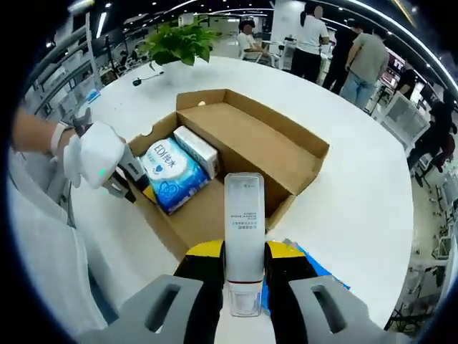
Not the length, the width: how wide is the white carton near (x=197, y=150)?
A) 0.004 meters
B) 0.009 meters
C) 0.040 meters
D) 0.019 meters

C)

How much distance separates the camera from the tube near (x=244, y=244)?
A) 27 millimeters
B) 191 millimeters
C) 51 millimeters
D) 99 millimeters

D)

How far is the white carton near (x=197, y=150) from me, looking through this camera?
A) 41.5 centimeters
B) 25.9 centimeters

B)

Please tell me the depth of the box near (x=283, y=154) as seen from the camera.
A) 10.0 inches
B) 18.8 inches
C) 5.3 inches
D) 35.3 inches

A)

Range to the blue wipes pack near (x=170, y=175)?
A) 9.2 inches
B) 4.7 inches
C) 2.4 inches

A)

